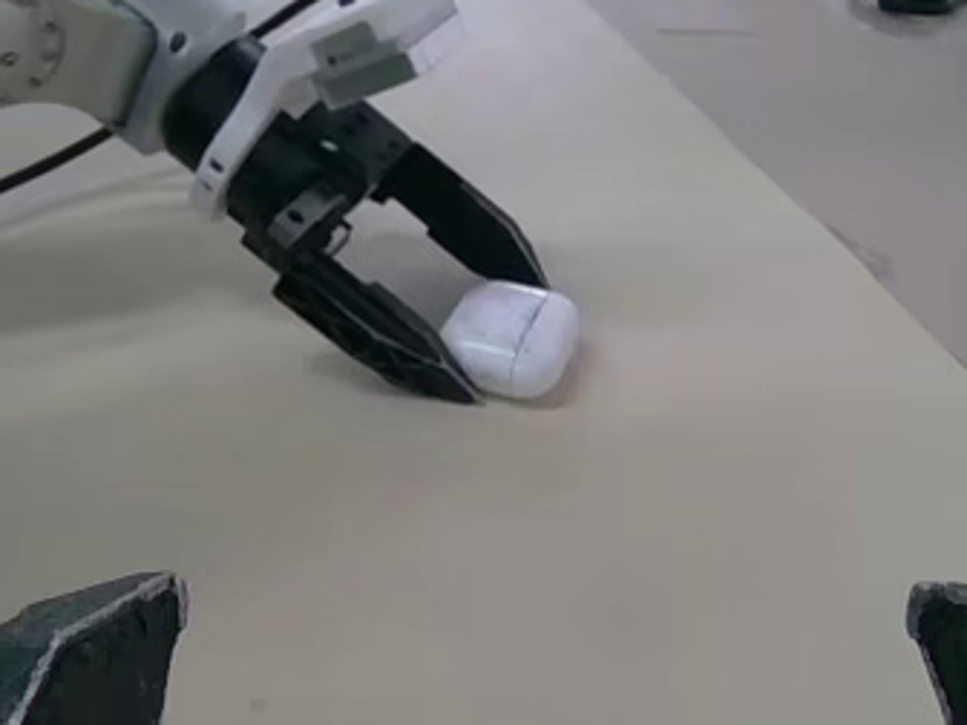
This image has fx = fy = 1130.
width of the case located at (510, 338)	4 cm
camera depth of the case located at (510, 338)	37 cm
